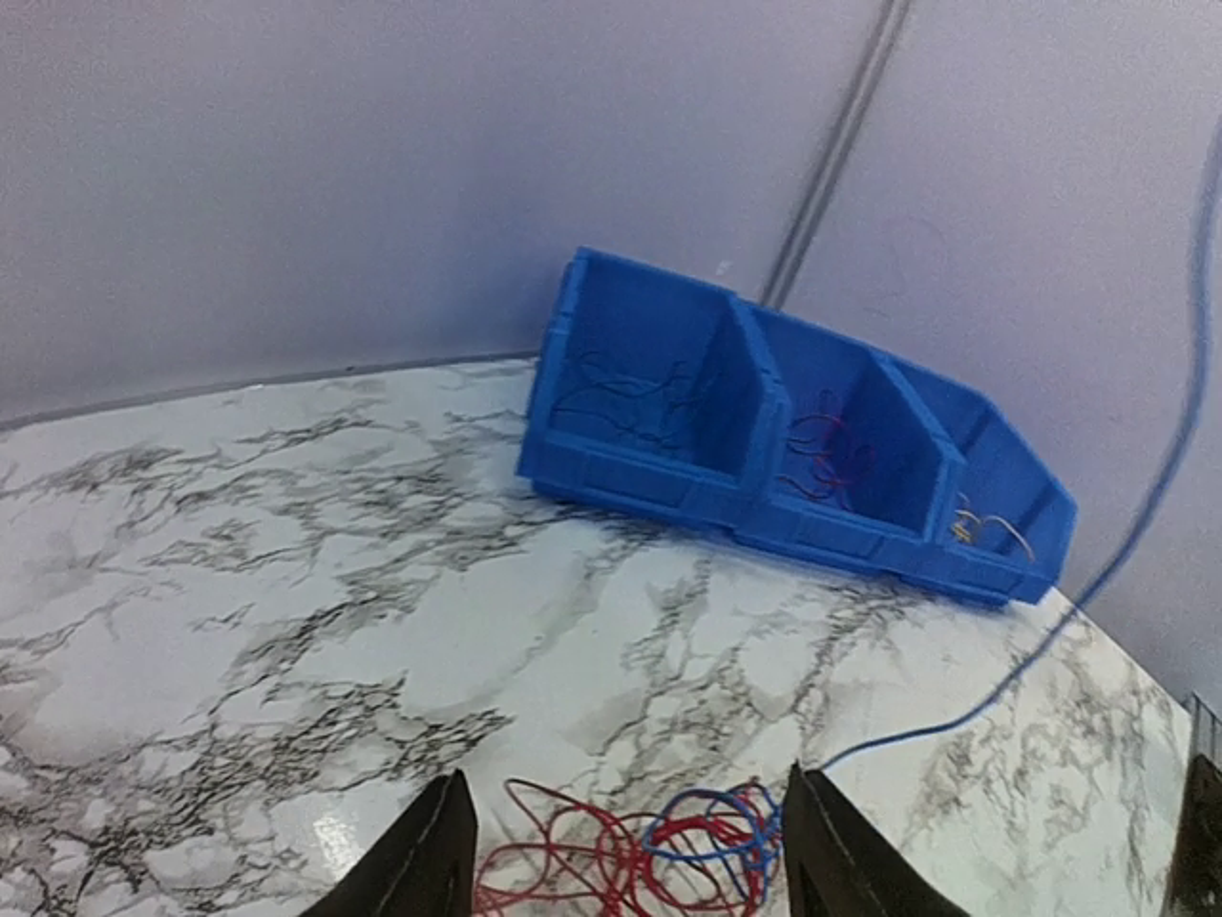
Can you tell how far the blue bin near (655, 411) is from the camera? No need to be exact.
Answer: Maybe 57 cm.
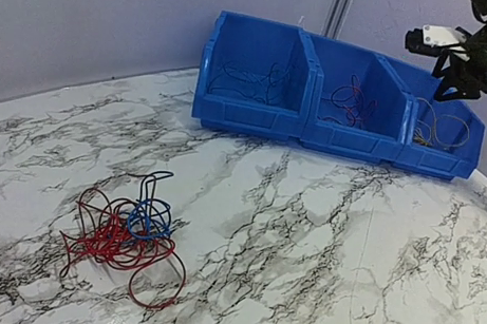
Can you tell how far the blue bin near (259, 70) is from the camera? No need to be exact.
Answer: Maybe 66 cm.
